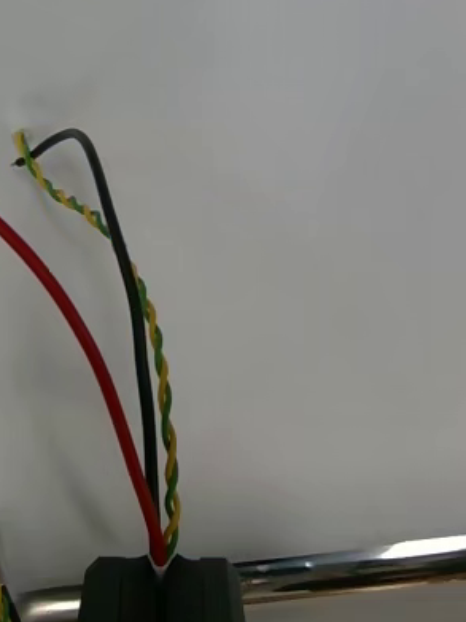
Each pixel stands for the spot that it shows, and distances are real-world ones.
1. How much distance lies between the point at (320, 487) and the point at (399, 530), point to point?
The distance is about 2.9 cm.
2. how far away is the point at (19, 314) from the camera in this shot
About 15.9 cm from the camera.
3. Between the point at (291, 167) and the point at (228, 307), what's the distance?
I get 3.8 cm.
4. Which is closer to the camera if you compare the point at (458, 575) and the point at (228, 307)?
It looks like the point at (228, 307) is nearer.
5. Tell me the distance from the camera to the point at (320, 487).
18.6 cm, roughly.
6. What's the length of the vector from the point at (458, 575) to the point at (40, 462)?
Approximately 12.5 cm.
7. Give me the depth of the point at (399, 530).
Close to 19.4 cm.
